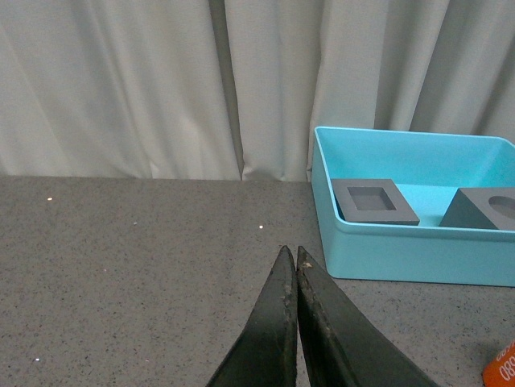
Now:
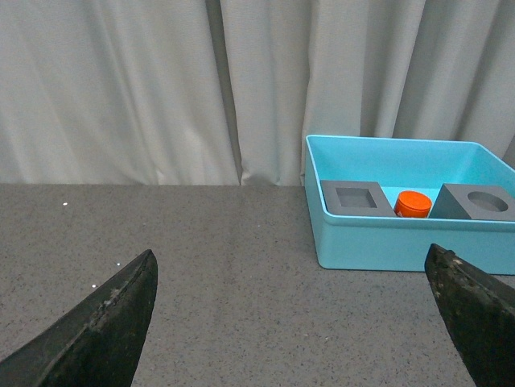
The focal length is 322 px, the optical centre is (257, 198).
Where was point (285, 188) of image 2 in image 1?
[290, 184]
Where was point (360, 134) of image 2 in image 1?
[375, 125]
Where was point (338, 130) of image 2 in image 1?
[350, 121]
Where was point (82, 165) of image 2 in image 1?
[69, 156]
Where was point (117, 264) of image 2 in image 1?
[104, 269]
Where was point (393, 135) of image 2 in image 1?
[410, 127]
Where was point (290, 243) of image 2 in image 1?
[296, 247]
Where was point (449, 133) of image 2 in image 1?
[471, 125]
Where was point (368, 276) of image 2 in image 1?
[382, 288]
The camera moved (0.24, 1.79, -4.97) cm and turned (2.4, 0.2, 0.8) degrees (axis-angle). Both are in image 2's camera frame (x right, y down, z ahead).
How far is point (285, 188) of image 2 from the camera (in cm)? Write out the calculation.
Match in image 1: (290, 184)
Lens distortion: small
Without the rotation = (290, 184) rotated by (-2.4, -0.2, -0.8) degrees = (289, 197)
Shift in y = 197 - 188 = 9 px, too small to triangulate
Depth by eye ≈ 63.0 cm
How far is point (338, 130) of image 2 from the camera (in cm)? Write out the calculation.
Match in image 1: (350, 121)
Lens distortion: small
Without the rotation = (350, 121) rotated by (-2.4, -0.2, -0.8) degrees = (347, 134)
Shift in x = 347 - 338 = 9 px, too small to triangulate
Depth by eye ≈ 57.8 cm
